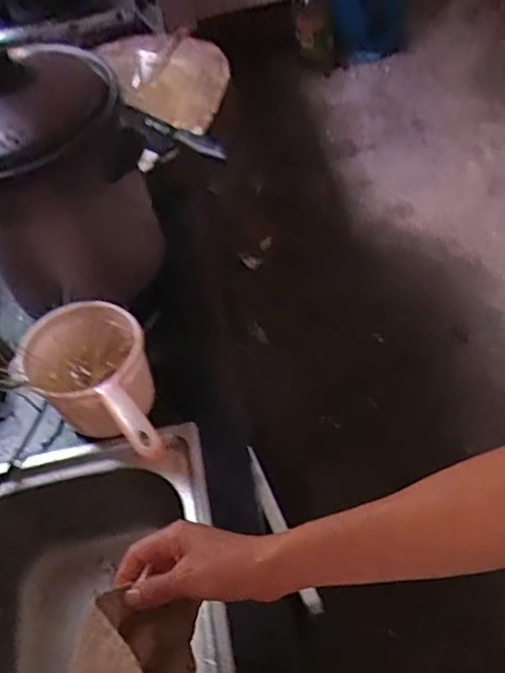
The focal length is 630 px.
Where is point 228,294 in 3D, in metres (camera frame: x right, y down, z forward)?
(-0.061, -0.094, 1.835)

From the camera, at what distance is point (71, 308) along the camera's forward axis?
0.852 m

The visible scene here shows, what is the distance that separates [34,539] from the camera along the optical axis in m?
0.914

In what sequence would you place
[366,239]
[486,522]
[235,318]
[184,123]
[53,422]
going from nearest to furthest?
[486,522] < [53,422] < [184,123] < [235,318] < [366,239]

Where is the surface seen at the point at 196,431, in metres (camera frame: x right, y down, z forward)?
(-0.073, 0.131, 0.825)

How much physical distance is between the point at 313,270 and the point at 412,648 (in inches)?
43.91

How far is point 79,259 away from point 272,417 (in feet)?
2.754

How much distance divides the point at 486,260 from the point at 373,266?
12.51 inches

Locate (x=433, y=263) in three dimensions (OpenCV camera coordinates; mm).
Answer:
(525, -189, 1884)

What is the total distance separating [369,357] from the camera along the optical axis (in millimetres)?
1705

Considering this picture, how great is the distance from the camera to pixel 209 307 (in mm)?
1757

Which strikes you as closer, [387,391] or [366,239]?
[387,391]

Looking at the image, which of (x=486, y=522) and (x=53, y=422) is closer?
(x=486, y=522)

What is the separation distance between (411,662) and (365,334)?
34.48 inches

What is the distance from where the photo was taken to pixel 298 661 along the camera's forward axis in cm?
123.7

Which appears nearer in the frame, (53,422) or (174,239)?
(53,422)

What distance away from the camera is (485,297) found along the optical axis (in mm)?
1756

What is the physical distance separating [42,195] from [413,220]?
142.4 centimetres

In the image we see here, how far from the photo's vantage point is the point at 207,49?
120.1 centimetres

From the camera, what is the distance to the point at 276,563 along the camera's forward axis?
0.425 m

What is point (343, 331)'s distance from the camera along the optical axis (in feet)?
5.693

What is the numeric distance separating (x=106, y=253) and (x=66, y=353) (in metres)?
0.163

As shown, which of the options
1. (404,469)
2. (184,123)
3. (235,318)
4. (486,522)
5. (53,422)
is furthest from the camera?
(235,318)
